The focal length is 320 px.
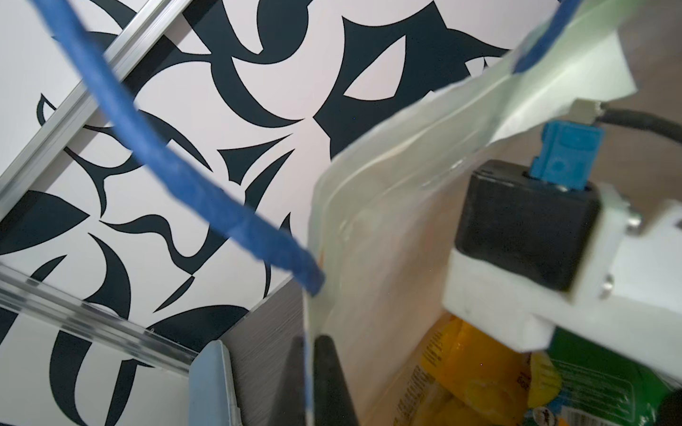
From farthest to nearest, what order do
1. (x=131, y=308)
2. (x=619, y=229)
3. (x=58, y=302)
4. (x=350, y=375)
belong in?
(x=131, y=308) > (x=58, y=302) > (x=350, y=375) > (x=619, y=229)

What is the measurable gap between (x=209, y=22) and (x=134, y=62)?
9.7 centimetres

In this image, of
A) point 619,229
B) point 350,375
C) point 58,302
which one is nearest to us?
point 619,229

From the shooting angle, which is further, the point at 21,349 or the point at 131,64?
the point at 21,349

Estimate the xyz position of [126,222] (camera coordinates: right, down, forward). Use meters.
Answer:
(-0.310, 0.012, 0.429)

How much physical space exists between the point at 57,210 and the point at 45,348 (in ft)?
0.60

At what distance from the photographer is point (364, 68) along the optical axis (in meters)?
0.45

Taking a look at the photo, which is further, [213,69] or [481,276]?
[213,69]

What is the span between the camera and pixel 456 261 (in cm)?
10.7

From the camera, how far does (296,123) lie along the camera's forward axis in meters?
0.45

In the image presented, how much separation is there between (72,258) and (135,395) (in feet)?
0.74

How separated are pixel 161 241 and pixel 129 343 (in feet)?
0.59

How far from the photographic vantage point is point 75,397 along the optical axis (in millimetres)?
427

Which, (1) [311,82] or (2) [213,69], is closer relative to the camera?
(2) [213,69]

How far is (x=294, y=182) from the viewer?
0.50 meters

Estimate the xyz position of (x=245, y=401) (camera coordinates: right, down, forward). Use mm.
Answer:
(-145, 261, 490)

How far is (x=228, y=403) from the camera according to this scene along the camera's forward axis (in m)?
0.47

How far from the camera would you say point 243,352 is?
0.55m

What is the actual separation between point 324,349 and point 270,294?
1.752ft

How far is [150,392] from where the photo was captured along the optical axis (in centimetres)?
51.7

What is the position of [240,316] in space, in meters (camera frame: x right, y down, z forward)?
(-0.191, 0.180, 0.601)

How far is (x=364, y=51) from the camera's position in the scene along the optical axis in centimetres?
43.2

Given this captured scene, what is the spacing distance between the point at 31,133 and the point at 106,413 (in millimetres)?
379
